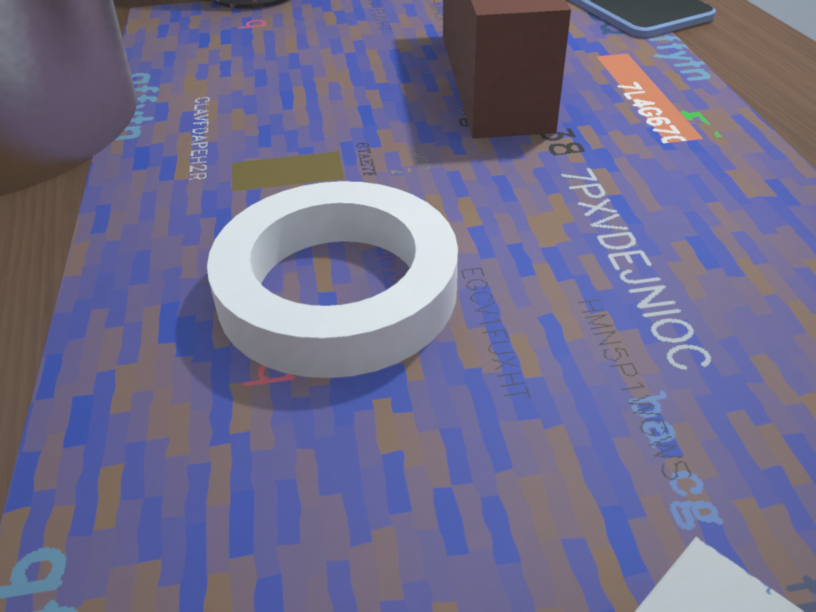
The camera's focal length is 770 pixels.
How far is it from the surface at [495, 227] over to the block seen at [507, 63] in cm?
10.4 cm
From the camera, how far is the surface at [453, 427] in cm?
30.8 cm
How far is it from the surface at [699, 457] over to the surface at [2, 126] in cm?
38.4 cm
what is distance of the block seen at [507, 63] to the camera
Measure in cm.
44.1 cm
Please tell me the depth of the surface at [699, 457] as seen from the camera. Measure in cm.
29.4 cm
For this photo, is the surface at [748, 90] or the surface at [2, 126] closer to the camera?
the surface at [2, 126]
